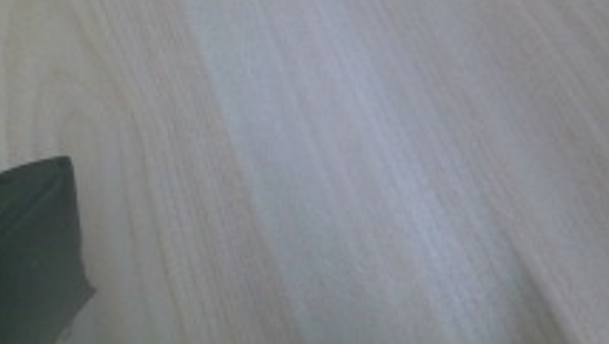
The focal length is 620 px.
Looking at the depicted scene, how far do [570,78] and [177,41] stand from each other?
98 mm

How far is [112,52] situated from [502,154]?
10.0 cm

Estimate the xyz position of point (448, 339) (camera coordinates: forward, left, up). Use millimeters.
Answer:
(129, -30, -34)

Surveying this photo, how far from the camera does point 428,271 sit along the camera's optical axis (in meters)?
0.13

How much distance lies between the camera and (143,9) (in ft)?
0.53

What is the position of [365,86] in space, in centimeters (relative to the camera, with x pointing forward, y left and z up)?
(15.1, -1.5, 2.1)

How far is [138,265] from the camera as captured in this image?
5.44 inches

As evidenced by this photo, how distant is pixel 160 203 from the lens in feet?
0.47

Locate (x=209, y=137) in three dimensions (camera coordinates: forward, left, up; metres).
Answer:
(0.148, 0.023, 0.008)

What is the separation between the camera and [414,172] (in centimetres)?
14.2

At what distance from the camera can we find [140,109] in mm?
152

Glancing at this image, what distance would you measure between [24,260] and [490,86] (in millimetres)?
112

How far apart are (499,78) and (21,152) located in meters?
0.12

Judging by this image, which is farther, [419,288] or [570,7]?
[570,7]

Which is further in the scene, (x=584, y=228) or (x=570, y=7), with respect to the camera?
(x=570, y=7)

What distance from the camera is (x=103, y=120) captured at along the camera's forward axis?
0.15 meters

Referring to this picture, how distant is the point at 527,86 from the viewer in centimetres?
14.8

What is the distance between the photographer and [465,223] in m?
0.14

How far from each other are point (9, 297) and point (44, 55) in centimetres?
10.2
